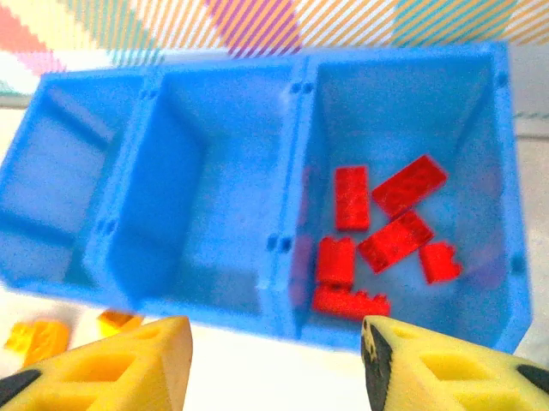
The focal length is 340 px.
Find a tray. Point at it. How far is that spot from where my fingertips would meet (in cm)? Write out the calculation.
Where the fingertips would meet: pixel (275, 333), depth ~ 9.3 cm
Tray: pixel (214, 128), depth ~ 40.2 cm
Forward = object depth - fingertip depth = 40.2 - 9.3 = 30.9 cm
Right of the fingertips ~ -6.8 cm
Down from the fingertips ~ -12.8 cm
Total distance = sqrt(forward**2 + right**2 + down**2) = sqrt(30.9**2 + (-6.8)**2 + (-12.8)**2) = 34.1 cm
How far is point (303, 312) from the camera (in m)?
0.272
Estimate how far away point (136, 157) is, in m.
0.303
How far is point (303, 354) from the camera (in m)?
0.314
